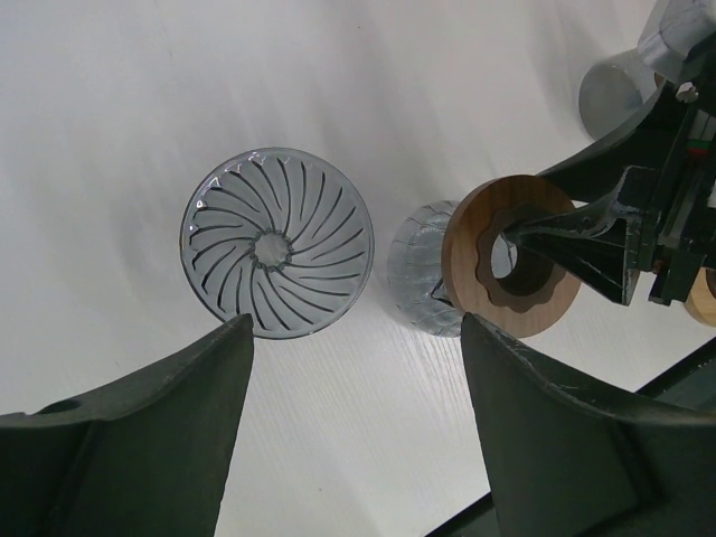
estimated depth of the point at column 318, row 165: 0.259 metres.
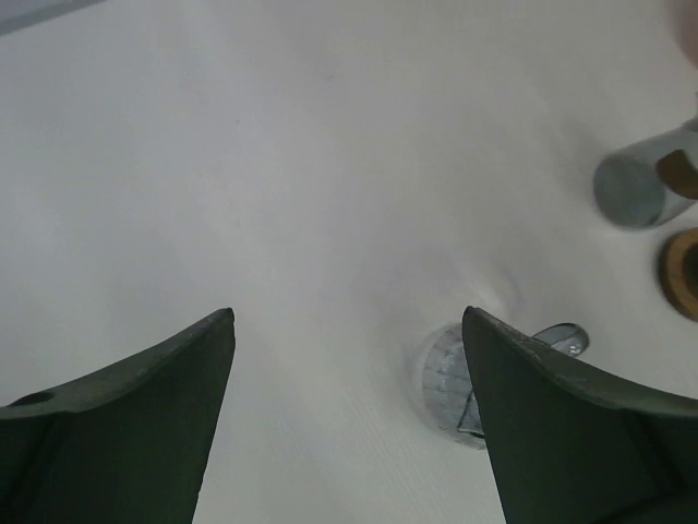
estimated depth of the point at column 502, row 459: 0.109 metres.
